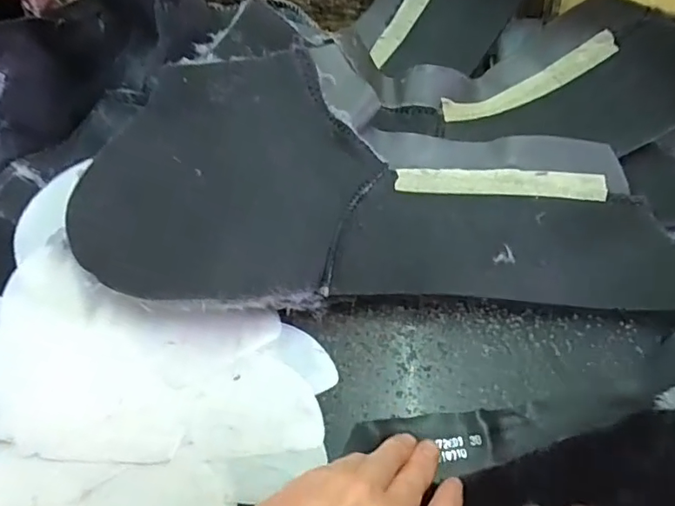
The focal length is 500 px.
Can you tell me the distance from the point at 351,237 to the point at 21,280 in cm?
19.9

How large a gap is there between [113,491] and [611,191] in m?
0.369

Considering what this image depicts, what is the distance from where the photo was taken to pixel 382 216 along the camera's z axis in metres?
0.334

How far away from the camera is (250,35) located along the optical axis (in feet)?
1.346

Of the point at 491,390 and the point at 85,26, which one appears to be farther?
the point at 85,26

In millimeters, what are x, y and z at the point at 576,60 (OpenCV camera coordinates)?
(194, -156, 394)

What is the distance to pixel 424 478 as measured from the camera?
25.9 cm

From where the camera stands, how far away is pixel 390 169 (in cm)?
34.8

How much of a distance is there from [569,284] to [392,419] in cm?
14.3

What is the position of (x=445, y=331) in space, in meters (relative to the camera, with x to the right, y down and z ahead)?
(0.072, 0.052, 0.327)

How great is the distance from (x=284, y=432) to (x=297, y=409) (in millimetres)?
15

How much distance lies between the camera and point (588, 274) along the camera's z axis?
0.319 metres

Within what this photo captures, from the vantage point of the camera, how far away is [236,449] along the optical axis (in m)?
0.291

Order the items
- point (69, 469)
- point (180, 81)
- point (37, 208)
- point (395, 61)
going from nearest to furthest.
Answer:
point (69, 469)
point (37, 208)
point (180, 81)
point (395, 61)

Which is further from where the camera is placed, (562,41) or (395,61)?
(395,61)

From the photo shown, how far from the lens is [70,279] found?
0.314m

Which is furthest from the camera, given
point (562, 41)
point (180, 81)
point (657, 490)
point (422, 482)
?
point (562, 41)

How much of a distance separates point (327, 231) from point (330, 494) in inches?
6.52

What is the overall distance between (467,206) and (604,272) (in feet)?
0.326

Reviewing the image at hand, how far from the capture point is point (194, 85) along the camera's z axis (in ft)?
1.178

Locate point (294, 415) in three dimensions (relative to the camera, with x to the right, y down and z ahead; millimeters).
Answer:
(-25, 96, 300)

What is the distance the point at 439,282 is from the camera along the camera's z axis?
0.316 meters

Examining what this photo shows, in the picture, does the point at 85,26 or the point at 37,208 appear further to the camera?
the point at 85,26
